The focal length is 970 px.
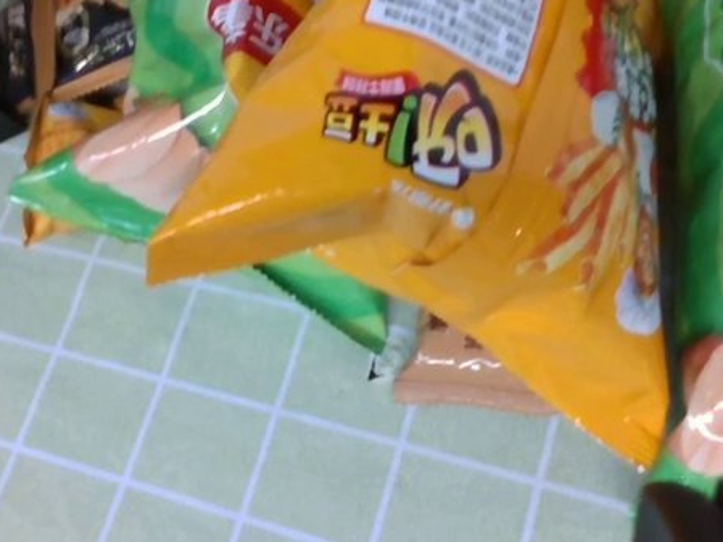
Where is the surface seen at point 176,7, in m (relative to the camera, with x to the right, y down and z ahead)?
(-0.062, -0.088, 0.326)

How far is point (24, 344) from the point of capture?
383 millimetres

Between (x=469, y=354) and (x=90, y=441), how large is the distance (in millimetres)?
147

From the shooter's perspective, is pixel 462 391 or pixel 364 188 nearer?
pixel 364 188

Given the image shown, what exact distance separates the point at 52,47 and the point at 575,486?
0.867 ft

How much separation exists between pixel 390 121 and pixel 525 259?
5.3 cm

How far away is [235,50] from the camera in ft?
1.008

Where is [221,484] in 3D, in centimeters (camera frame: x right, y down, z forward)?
(-5.0, 7.7, 34.7)

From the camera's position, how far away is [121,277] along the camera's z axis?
38.6cm

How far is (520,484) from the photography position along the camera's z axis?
326mm

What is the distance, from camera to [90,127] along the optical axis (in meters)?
0.379

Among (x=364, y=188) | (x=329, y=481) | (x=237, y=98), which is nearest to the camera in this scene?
(x=364, y=188)

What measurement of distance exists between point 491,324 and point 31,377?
19.6cm

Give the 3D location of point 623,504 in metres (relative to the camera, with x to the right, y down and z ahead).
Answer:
(0.084, 0.075, 0.318)

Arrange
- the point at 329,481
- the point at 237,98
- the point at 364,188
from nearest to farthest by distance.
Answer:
the point at 364,188, the point at 237,98, the point at 329,481

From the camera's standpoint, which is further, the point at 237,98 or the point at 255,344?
the point at 255,344

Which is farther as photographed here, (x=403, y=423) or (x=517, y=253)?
(x=403, y=423)

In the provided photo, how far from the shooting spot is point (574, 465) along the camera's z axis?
325mm

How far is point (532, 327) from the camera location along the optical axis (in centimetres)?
27.2

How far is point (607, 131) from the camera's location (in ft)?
0.857

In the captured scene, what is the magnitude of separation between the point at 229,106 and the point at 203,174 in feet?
0.250

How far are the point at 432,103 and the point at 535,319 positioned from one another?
7.3 centimetres

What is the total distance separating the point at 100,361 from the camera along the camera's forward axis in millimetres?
374
